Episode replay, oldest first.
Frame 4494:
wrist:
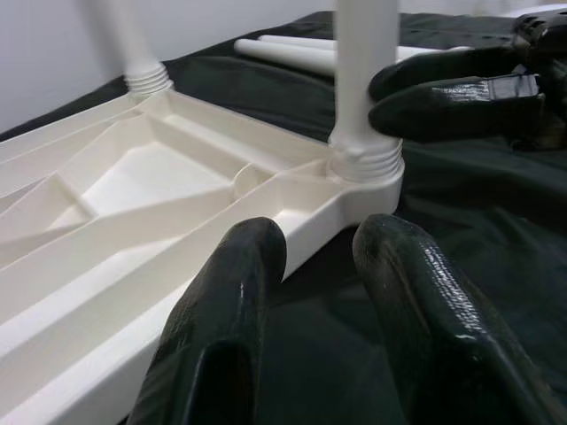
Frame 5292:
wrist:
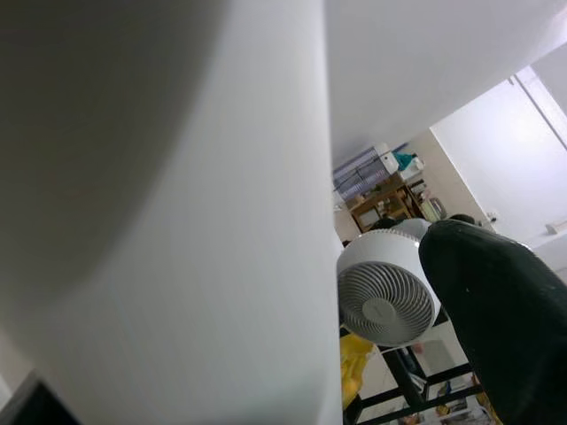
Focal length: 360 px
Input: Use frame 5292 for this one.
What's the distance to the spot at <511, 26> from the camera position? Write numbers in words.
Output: eighty-five centimetres
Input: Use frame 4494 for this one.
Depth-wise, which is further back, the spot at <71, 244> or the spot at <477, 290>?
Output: the spot at <71, 244>
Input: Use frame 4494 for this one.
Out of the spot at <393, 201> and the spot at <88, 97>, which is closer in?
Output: the spot at <393, 201>
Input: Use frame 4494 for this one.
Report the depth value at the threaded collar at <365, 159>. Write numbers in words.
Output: twenty-one centimetres
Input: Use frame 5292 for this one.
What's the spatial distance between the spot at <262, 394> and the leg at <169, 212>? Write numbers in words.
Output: four centimetres
